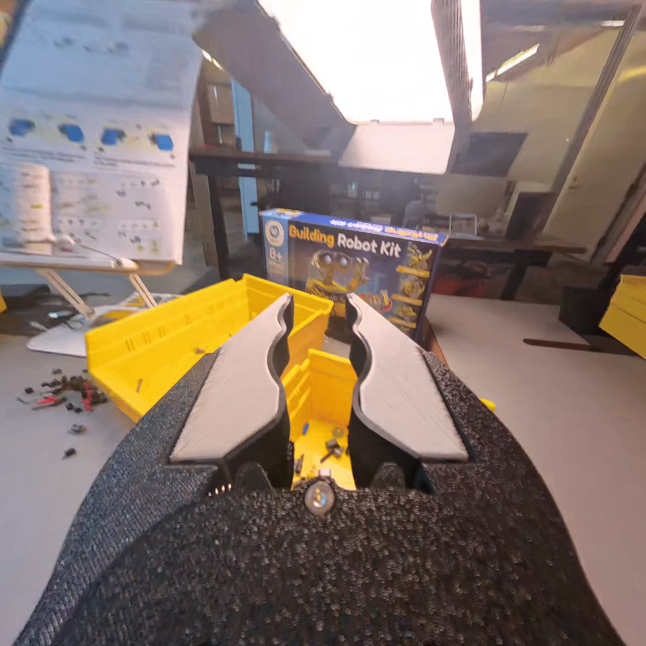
For the log: distance between the parts bin at (168,342) and the table at (524,402)? Reply in plain English.
As the crow flies, the parts bin at (168,342) to the table at (524,402) is 0.519 m.
Distance from the surface at (622,254) to the loose pins at (73,384)? Reply in plain English.
Straight-line distance, the loose pins at (73,384) to the surface at (622,254): 2.896 m.
the surface at (622,254) further from lens than the loose pins at (73,384)
Yes or no?
yes
Please tell me the depth of the parts bin at (168,342) as seen from the camera. Reply in plain English.
In this image, the depth of the parts bin at (168,342) is roughly 0.442 m.
